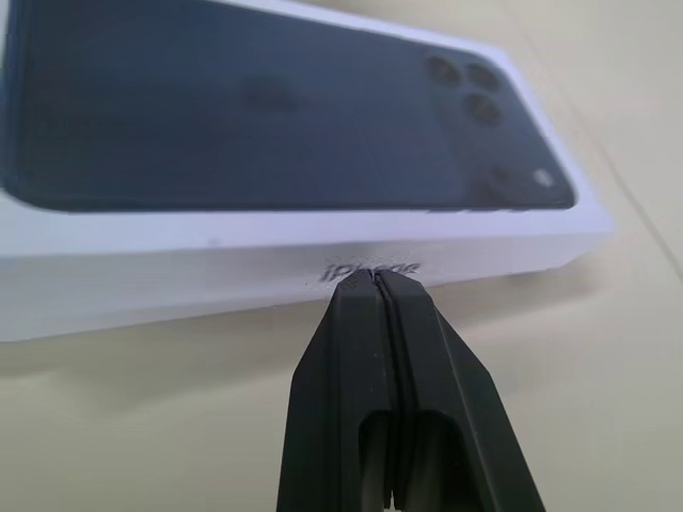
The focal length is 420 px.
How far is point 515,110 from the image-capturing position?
144mm

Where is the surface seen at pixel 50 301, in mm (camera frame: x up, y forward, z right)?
(-9, 85, -58)

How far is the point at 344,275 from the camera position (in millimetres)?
106

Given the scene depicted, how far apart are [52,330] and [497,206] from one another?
0.397 ft

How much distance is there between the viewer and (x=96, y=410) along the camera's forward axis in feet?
0.328

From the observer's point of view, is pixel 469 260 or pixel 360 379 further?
pixel 469 260

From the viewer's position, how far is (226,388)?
106 millimetres

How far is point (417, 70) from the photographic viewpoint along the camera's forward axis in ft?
0.443

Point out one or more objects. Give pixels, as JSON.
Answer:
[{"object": "bench", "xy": [598, 383]}]

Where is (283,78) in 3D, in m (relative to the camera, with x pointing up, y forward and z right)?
(0.046, 0.109, -0.014)

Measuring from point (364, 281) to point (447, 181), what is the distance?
0.148 feet

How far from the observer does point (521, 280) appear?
0.153 m

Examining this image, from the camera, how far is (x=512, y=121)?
0.458 feet

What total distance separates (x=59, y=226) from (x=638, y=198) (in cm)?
22.8

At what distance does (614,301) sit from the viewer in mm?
160

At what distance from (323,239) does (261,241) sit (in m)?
0.014

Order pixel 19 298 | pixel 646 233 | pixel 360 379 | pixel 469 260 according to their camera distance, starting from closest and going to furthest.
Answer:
1. pixel 360 379
2. pixel 19 298
3. pixel 469 260
4. pixel 646 233

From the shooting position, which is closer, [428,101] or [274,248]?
[274,248]
